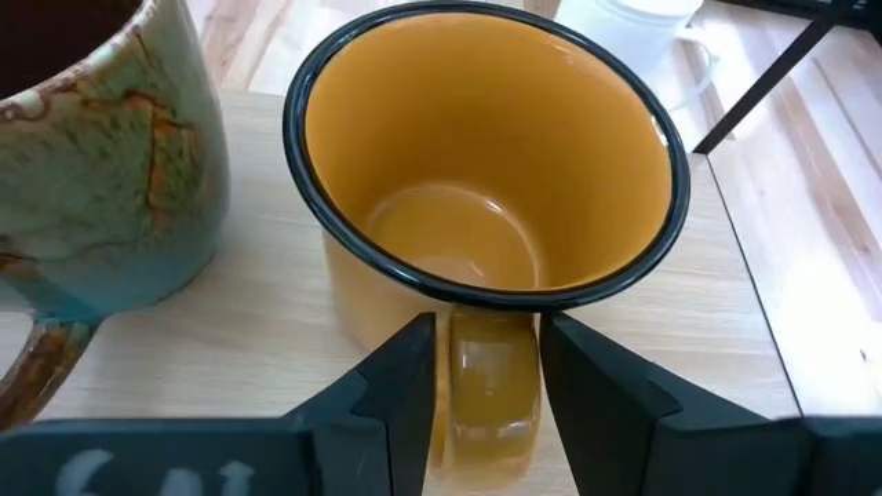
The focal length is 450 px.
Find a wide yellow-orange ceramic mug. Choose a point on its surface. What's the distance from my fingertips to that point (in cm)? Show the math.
Where the fingertips would meet: at (486, 331), depth ≈ 11.0 cm
Wide yellow-orange ceramic mug: at (485, 149), depth ≈ 18.4 cm
Forward = object depth - fingertip depth = 18.4 - 11.0 = 7.4 cm
Right of the fingertips ≈ 0.7 cm
Down from the fingertips ≈ -6.2 cm
Distance = sqrt(forward^2 + right^2 + down^2) = sqrt(7.4^2 + 0.7^2 + (-6.2)^2) = 9.7 cm
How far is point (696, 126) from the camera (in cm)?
36.3
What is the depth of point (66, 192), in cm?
9.8
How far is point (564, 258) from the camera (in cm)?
17.2
